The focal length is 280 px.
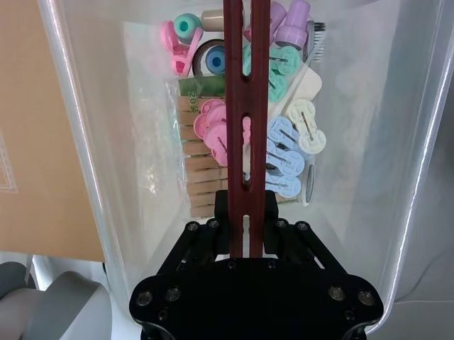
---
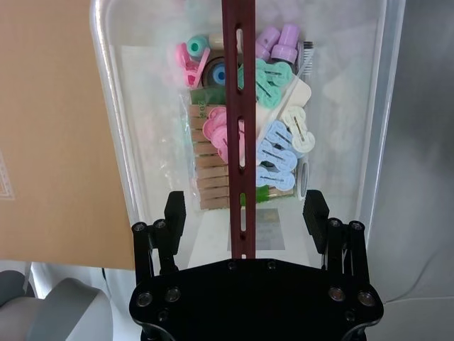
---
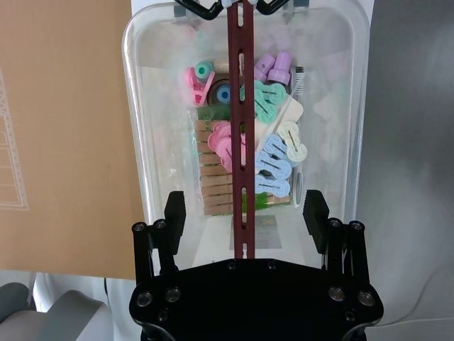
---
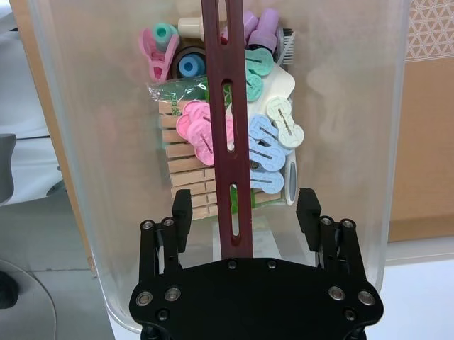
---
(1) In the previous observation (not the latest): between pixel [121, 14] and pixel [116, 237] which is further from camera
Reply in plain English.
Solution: Checking pixel [121, 14] against pixel [116, 237], the farther from the camera turns out to be pixel [116, 237].
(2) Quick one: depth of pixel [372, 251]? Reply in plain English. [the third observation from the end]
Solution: From the lens, pixel [372, 251] is about 107.3 cm away.
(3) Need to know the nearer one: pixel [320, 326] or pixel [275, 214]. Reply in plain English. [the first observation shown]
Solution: Of pixel [320, 326] and pixel [275, 214], the lower depth value goes to pixel [320, 326].
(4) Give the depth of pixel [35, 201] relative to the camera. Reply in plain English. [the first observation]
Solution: From where the picture was taken, pixel [35, 201] is about 47.9 cm away.
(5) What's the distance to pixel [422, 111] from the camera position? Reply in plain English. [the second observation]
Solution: The scene depth at pixel [422, 111] is 87.8 cm.
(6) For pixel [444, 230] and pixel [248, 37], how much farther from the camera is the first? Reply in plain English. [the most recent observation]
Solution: Seen from the camera, pixel [444, 230] lies further off than pixel [248, 37] by about 8.9 cm.
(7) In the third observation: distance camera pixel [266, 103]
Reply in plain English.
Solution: Pixel [266, 103] has a depth from the camera of 35.2 cm.
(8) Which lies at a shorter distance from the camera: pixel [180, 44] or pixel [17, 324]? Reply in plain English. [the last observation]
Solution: Measured from the camera, the closer of pixel [180, 44] and pixel [17, 324] is pixel [180, 44].
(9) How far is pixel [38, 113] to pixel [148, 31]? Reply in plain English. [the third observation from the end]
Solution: The distance from pixel [38, 113] to pixel [148, 31] is 22.2 cm.
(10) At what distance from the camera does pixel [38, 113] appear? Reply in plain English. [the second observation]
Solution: Measured from the camera, pixel [38, 113] is 41.2 cm away.
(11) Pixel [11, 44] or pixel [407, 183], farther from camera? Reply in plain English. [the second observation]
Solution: From the camera's viewpoint, the farther of pixel [11, 44] and pixel [407, 183] is pixel [407, 183].
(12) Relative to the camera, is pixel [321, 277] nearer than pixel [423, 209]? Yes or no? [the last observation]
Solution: Yes.
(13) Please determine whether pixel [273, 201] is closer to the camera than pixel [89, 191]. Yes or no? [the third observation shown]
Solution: Yes.
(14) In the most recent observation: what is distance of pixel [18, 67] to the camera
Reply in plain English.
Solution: Relative to the camera, pixel [18, 67] sits at a depth of 41.5 cm.
